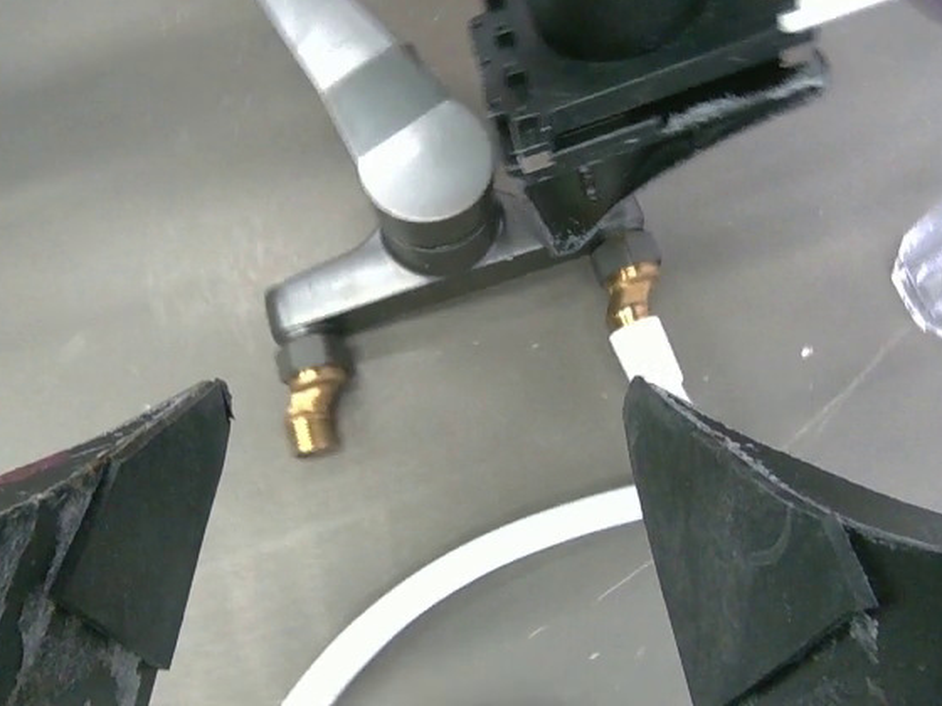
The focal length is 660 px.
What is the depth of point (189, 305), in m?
0.316
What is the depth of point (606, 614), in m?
0.268
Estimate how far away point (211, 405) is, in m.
0.139
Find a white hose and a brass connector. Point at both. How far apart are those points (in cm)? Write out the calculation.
White hose: pixel (641, 348), depth ≈ 27.2 cm
Brass connector: pixel (317, 385), depth ≈ 28.1 cm
Offset in the image plane ≈ 13.7 cm
Depth offset = 28.1 - 27.2 = 0.9 cm
Total distance = √(offset in the image plane² + depth offset²) = √(13.7² + 0.9²) = 13.7 cm
